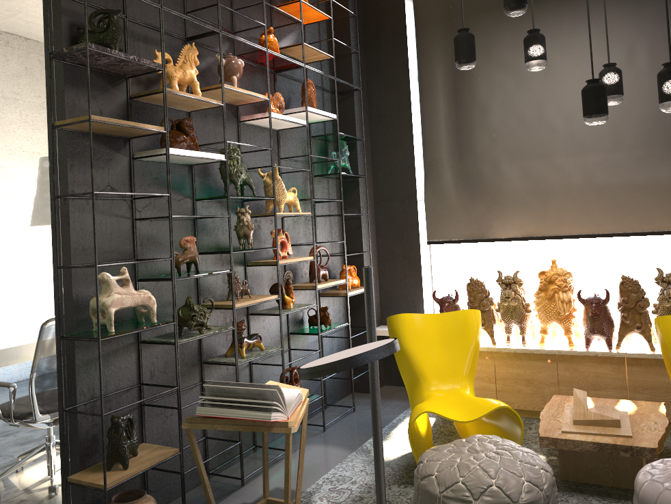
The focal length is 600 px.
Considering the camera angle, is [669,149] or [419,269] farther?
[419,269]

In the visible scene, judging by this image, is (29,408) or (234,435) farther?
(234,435)

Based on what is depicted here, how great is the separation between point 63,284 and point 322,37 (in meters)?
3.32

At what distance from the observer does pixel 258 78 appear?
4413mm

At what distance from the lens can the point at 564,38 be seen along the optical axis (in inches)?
190

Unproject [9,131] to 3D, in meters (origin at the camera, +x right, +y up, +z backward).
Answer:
(-1.50, 0.55, -2.77)

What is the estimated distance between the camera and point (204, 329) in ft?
11.8

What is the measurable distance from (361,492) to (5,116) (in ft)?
8.80

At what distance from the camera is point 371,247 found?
5.63 m

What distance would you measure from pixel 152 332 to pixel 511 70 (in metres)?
3.59

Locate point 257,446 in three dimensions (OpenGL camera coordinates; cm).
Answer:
(-53, -132, -425)

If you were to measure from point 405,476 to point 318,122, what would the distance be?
280cm

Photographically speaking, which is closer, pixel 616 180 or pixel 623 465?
pixel 623 465

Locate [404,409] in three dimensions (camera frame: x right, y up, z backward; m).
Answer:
(0.56, -1.27, -5.01)

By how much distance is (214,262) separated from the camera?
3926 millimetres

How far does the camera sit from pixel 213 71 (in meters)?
3.96

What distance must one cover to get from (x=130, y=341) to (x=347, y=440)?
181 centimetres

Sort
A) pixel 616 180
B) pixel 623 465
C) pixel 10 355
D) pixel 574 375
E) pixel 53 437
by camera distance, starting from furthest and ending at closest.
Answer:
pixel 616 180
pixel 574 375
pixel 623 465
pixel 53 437
pixel 10 355

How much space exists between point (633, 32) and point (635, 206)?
1363mm

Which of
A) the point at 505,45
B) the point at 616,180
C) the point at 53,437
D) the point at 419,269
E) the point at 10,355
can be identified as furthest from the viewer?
the point at 419,269

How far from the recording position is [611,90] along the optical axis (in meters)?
3.32

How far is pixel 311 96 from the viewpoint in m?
4.64

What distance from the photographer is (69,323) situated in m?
3.01
